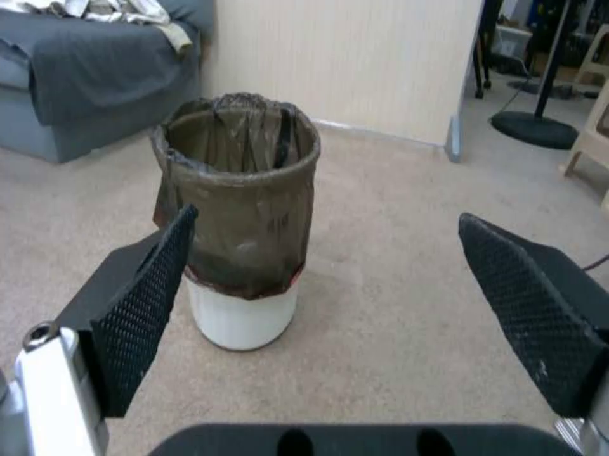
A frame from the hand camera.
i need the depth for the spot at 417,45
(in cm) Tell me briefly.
The spot at 417,45 appears at a camera distance of 123.4 cm.

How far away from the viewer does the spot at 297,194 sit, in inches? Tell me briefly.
From where the picture was taken, the spot at 297,194 is about 16.7 in away.

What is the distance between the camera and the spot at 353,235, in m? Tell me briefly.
Along the camera's viewing axis, the spot at 353,235 is 0.780 m out.

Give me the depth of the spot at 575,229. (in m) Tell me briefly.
The spot at 575,229 has a depth from the camera of 0.908 m.

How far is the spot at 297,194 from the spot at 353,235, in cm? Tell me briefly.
Going straight from the spot at 297,194 to the spot at 353,235 covers 38.3 cm.

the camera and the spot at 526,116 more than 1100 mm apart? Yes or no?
yes

